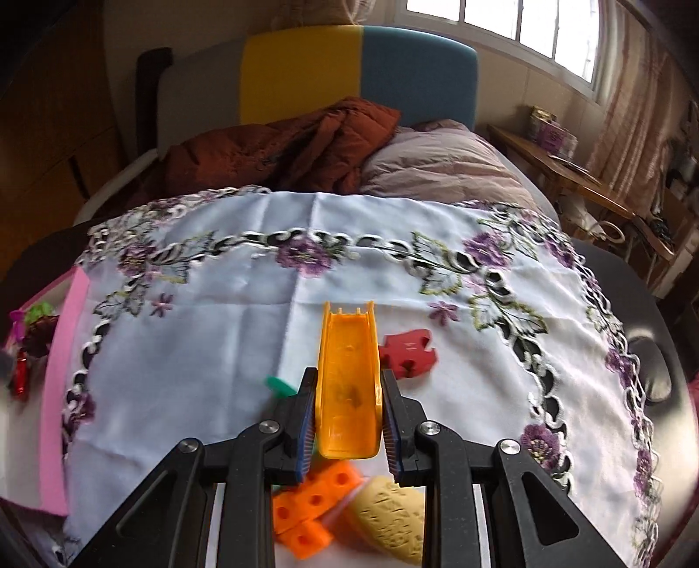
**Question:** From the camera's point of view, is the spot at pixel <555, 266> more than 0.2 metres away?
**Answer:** yes

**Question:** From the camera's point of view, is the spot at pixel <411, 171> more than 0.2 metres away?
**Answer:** yes

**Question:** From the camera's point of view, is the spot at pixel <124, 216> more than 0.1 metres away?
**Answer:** yes

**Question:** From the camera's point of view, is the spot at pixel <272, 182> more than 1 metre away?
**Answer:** no

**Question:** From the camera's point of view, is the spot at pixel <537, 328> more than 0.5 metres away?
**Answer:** no

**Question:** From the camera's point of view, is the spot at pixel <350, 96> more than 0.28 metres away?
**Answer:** yes

